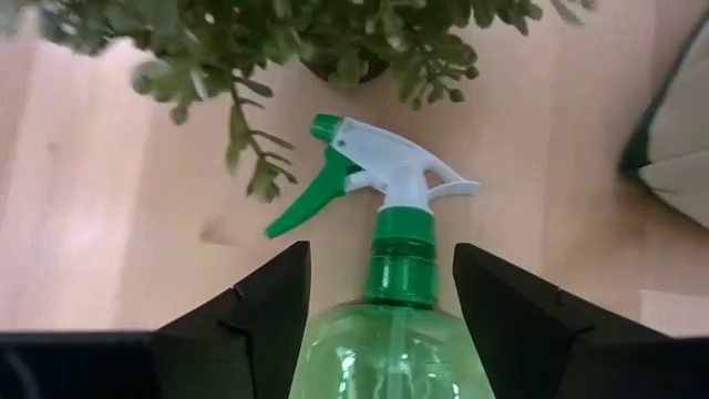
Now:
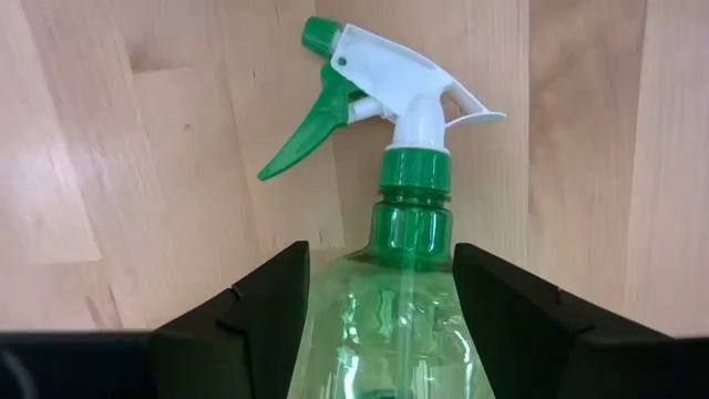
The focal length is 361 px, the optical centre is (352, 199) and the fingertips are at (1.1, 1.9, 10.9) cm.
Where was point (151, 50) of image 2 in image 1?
[220, 228]
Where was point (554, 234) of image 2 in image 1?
out of view
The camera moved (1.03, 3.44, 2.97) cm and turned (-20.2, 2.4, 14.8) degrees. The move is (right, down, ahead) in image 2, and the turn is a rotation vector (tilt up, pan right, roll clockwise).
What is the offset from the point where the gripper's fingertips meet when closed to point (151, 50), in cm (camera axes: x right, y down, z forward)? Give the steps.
Match in image 1: (220, 228)
Lens distortion: small
With the camera's turn undone = (220, 228) rotated by (20.2, -2.4, -14.8) degrees = (196, 136)
Parallax in y = 136 - 50 = 86 px
Pixels from centre = 136 - 199 = -63 px
Depth = (focal length * move down - pixels from centre * move ahead) / parallax = (361 * 3.44 - (-63) * 2.97) / 86 = (1241.84 - (-187.11)) / 86 = 1428.95 / 86 = 16.6 cm
Right of the camera ~ -9.4 cm
Down from the camera ~ -6.9 cm
From the fingertips = (right, down, depth) - fingertips = (-9.4, -6.9, 16.6) - (1.1, 1.9, 10.9) = (-10.5, -8.8, 5.7) cm
If I closed now, would that point be between the fingertips? no
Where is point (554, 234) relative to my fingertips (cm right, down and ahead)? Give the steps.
Match in image 1: out of view, so can't triangulate
Depth by eye ~ 17.7 cm
Right of the camera = (x - centre x) * depth / focal length = (554 - 352) * 17.7 / 361 = 9.9 cm
Down from the camera = (y - centre y) * depth / focal length = (234 - 199) * 17.7 / 361 = 1.7 cm
From the fingertips = (right, down, depth) - fingertips = (9.9, 1.7, 17.7) - (1.1, 1.9, 10.9) = (8.8, -0.2, 6.8) cm
If I closed now, would that point be between the fingertips? no
